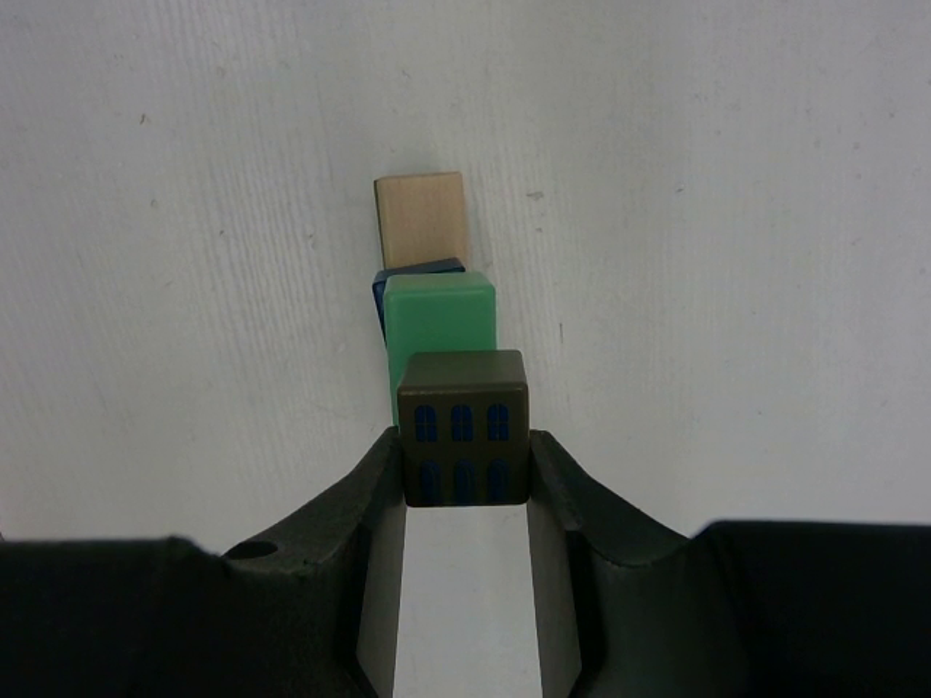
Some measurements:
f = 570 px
<question>What lateral correction lines the TCP up with the tan-and-green wood block tower at (x=437, y=313)?</question>
<answer>Roughly 9 millimeters left for the tan-and-green wood block tower at (x=437, y=313).</answer>
<question>Give the straight-line distance between the brown blue-windowed wooden cube at (x=461, y=431) and the tool tip.</question>
<answer>Looks like 22 millimeters.</answer>
